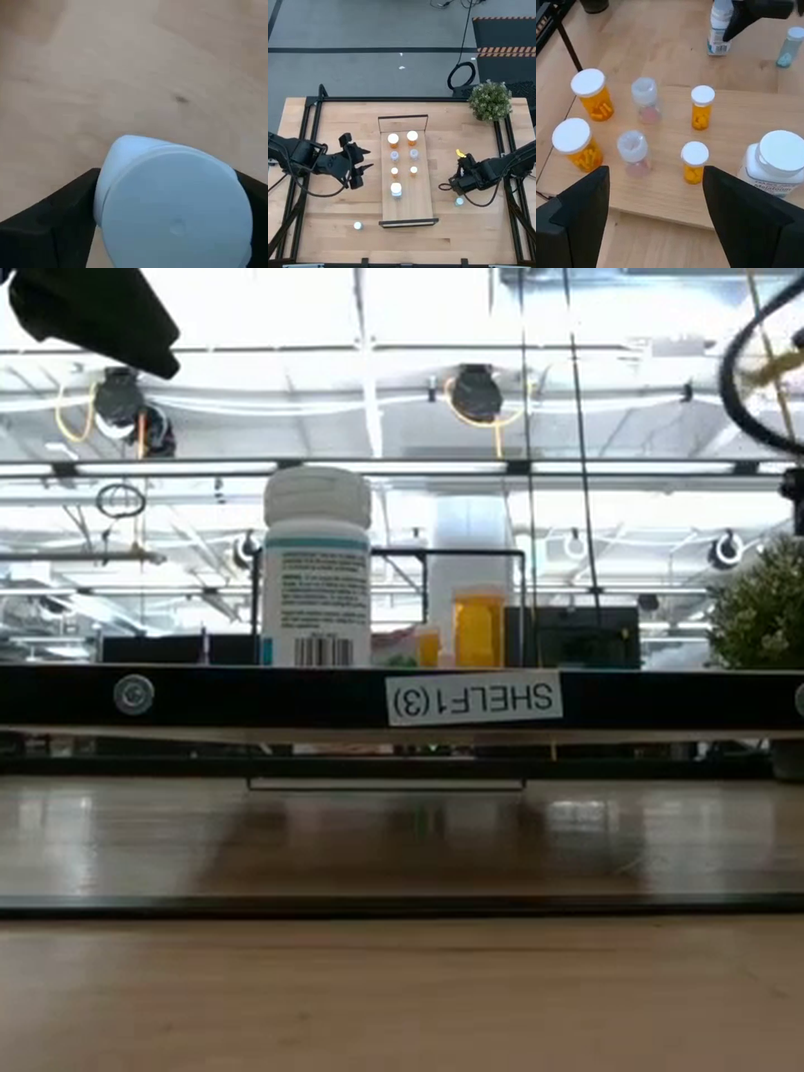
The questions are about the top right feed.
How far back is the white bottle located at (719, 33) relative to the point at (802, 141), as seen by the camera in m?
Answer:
0.212 meters
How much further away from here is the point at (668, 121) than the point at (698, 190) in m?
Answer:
0.053 meters
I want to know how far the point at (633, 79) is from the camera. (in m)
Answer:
0.450 meters
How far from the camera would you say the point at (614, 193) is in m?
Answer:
0.289 meters
